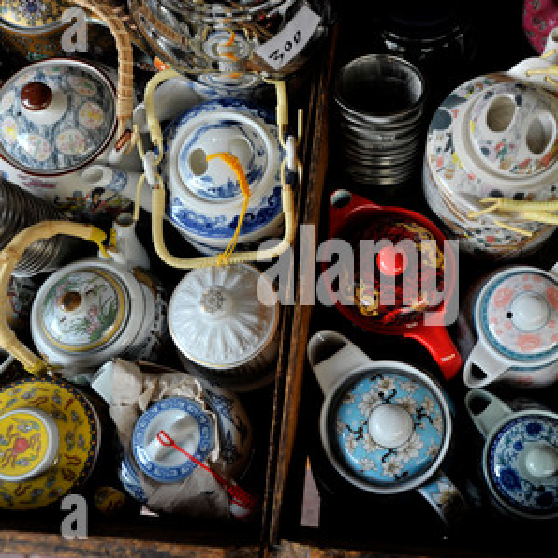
Q1. How wide is the red lacquered teapot at pixel (394, 274) from the gripper's point of view?
(A) 9.8 centimetres (B) 13.9 centimetres
A1. A

Q2. what length is the red lacquered teapot at pixel (394, 274)
(A) 31.1 centimetres (B) 4.8 centimetres (C) 16.7 centimetres (D) 8.9 centimetres
A2. C

